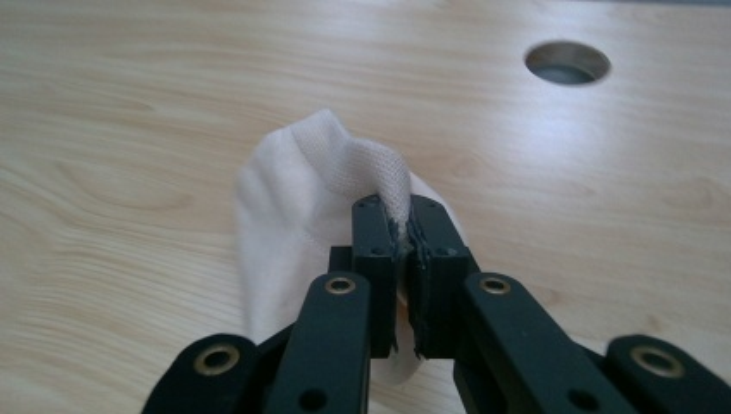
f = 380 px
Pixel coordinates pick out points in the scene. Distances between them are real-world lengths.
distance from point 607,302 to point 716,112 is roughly 0.136m
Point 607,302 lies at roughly 0.141m from the camera.
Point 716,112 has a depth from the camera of 0.195m.
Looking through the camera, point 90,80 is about 0.274m away.
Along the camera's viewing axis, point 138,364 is 0.143m out.
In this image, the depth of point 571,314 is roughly 0.139m.
